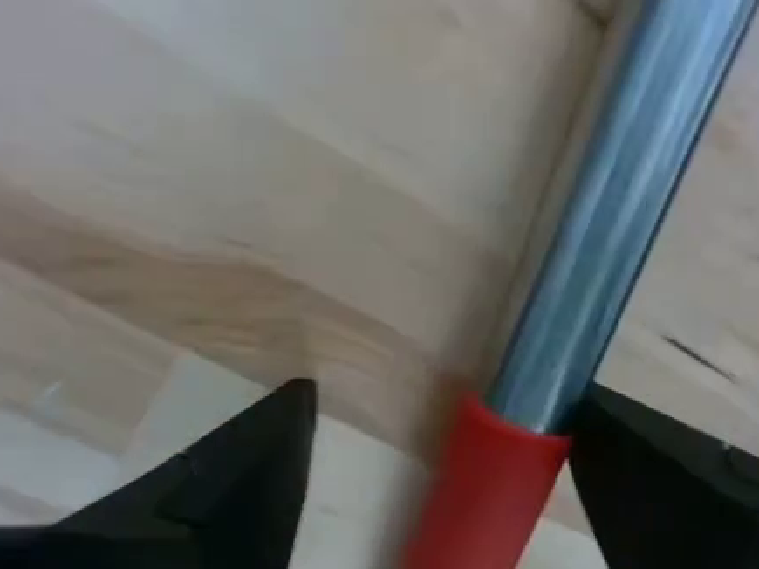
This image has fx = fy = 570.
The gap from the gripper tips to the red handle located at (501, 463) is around 2 centimeters.
